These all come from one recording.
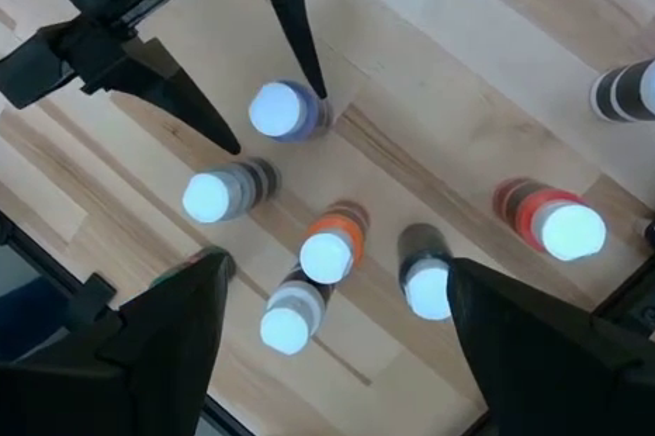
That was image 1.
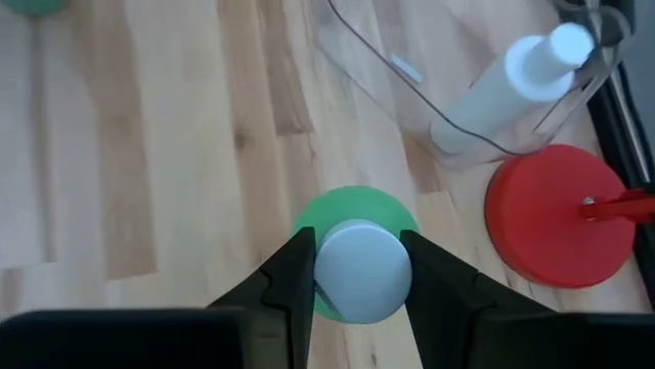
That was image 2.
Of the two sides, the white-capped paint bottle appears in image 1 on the left.
